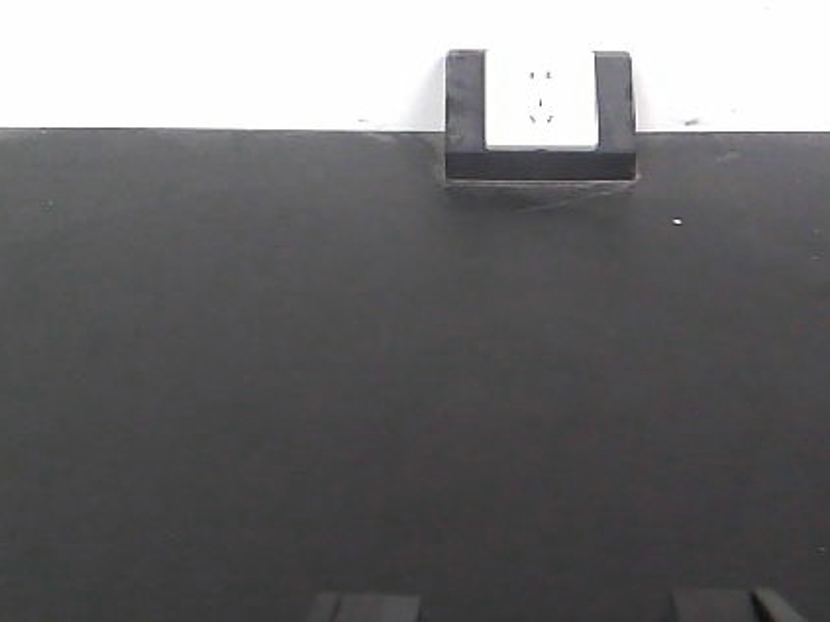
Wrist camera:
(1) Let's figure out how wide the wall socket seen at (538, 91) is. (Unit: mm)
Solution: Close to 84mm.
